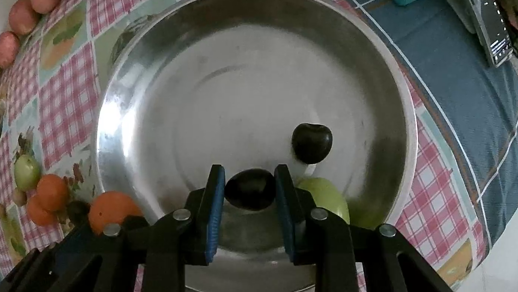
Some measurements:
Query: Suppose the dark fruit at (311, 140) gets towed away from the orange at (109, 207). Which side of the dark fruit at (311, 140) is at the back, left or right? Answer in JSON.
Result: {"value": "left"}
Query: To push the orange at (109, 207) toward the dark fruit at (311, 140), should I put my hand on the right or left side of the orange at (109, 207), as seen from the camera? Answer in JSON.
Result: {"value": "left"}
